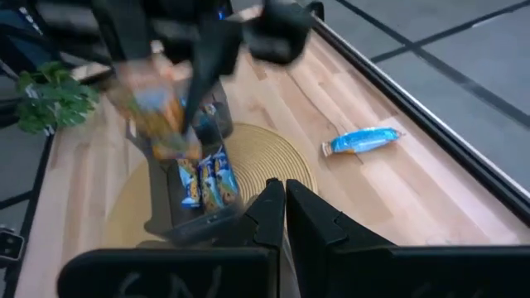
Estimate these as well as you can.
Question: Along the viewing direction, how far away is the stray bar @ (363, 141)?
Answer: 0.456m

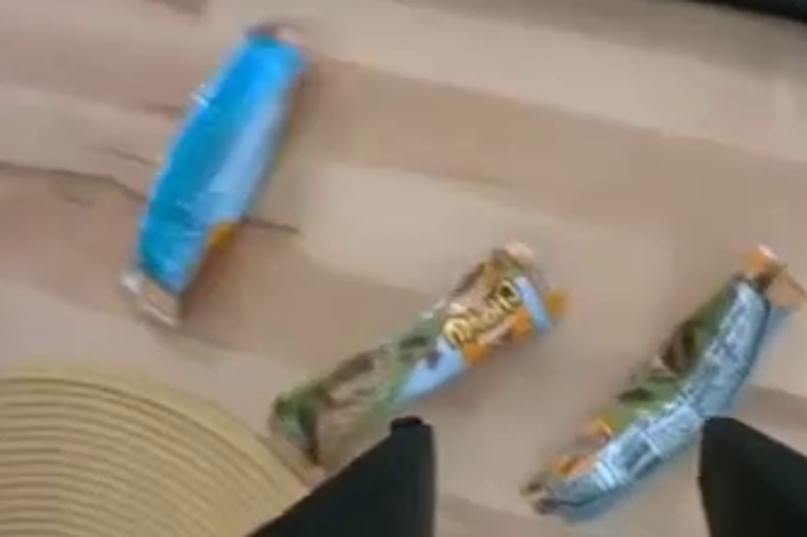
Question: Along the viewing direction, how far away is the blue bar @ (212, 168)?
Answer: 0.318m

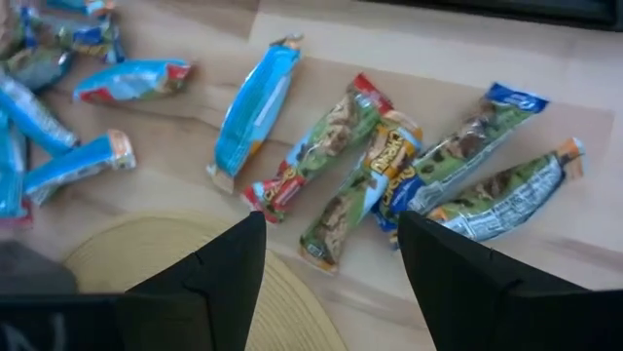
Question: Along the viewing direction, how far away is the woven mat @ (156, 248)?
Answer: 0.289m

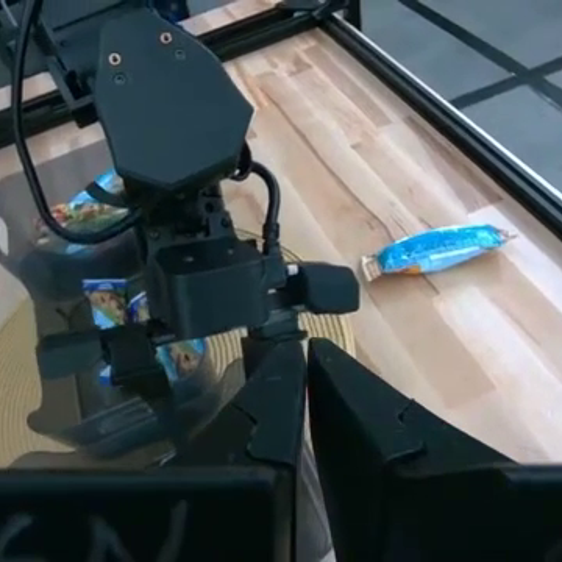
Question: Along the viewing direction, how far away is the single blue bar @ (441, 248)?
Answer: 0.459m

